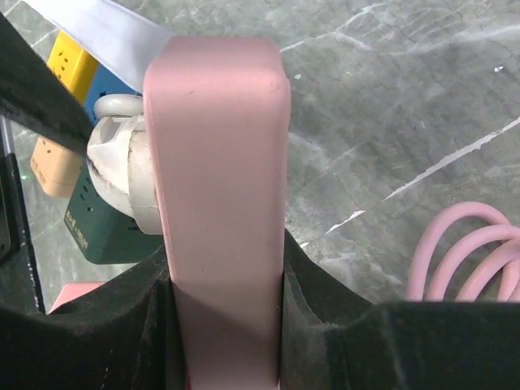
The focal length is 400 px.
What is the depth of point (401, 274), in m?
0.21
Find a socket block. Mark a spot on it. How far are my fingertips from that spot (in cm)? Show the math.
Where the fingertips would meet: at (234, 236), depth ≈ 14.9 cm
Socket block: at (221, 152), depth ≈ 7.6 cm
Forward = object depth − fingertip depth = 7.6 − 14.9 = -7.3 cm
Right of the fingertips ≈ 0.0 cm
Down from the fingertips ≈ -2.5 cm
Straight-line distance = √(forward² + right² + down²) = √((-7.3)² + 0.0² + (-2.5)²) = 7.7 cm
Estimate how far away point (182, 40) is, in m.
0.09
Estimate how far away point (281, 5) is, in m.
0.28
